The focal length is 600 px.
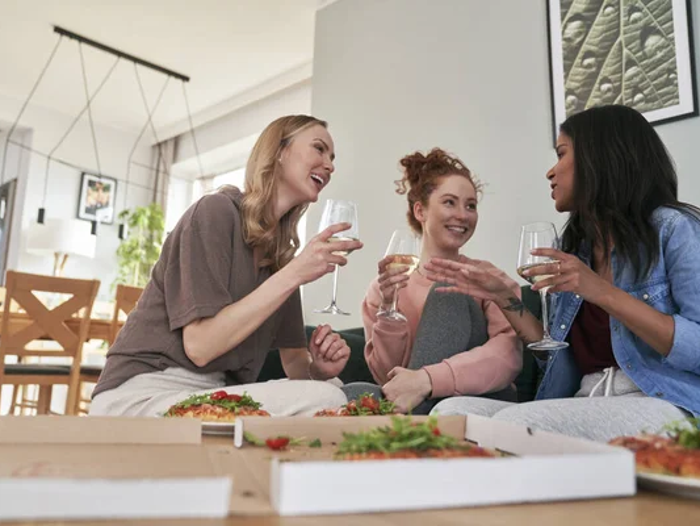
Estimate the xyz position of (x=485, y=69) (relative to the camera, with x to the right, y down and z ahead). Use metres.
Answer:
(0.65, -0.93, 2.86)

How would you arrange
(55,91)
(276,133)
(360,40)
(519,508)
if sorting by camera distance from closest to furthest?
(519,508) < (276,133) < (360,40) < (55,91)

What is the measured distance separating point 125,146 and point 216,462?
6.52 meters

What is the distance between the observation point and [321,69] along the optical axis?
3802 mm

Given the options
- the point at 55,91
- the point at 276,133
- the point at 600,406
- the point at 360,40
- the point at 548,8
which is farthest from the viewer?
the point at 55,91

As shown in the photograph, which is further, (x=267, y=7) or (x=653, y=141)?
(x=267, y=7)

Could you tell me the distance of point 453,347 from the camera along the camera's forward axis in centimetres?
165

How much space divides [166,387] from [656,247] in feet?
3.79

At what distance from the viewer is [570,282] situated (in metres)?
1.16

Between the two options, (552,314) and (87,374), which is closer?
(552,314)

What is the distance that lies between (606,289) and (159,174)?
20.3 ft

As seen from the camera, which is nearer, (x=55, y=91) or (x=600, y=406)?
(x=600, y=406)

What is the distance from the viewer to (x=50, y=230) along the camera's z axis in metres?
5.24

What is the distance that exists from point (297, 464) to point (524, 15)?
109 inches

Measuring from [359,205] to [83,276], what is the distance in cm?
382

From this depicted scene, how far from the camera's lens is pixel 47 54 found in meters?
4.93

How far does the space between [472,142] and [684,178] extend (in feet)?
3.25

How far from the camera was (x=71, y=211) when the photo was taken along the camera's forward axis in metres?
6.00

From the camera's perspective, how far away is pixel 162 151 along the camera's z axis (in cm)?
668

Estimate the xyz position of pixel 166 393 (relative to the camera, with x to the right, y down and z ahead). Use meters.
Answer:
(-0.42, 0.30, 1.36)

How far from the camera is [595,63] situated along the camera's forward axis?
7.97 feet

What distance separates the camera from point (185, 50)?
15.8 ft

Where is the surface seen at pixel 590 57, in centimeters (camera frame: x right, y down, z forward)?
(99, -84, 245)
